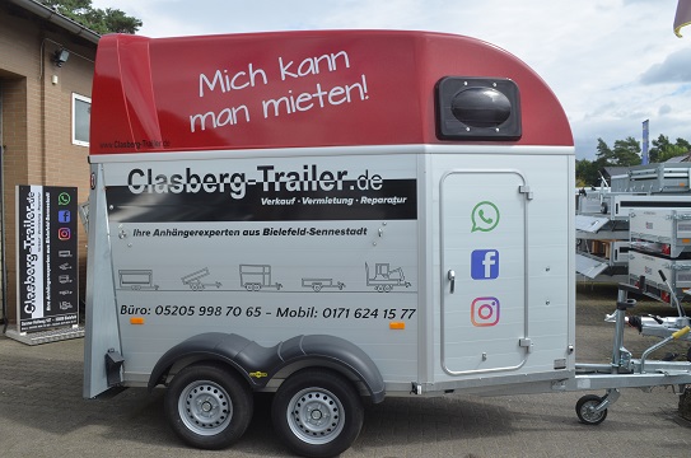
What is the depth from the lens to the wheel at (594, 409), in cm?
430.0
